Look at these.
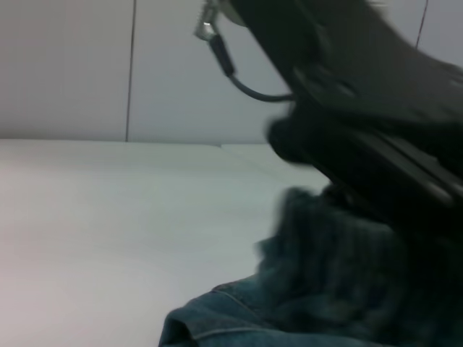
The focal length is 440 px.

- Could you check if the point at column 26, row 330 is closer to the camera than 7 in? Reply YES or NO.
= NO.
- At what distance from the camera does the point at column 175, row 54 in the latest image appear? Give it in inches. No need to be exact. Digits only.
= 34
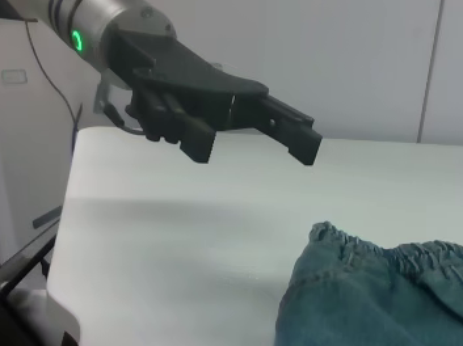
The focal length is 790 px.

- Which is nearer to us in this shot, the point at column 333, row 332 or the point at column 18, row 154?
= point at column 333, row 332
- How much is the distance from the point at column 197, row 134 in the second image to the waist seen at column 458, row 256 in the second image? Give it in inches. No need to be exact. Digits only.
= 10
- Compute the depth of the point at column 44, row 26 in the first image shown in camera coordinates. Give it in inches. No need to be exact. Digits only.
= 29
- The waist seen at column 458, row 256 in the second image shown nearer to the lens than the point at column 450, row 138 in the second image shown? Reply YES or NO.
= YES.
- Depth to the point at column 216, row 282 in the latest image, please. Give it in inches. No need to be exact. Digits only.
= 22
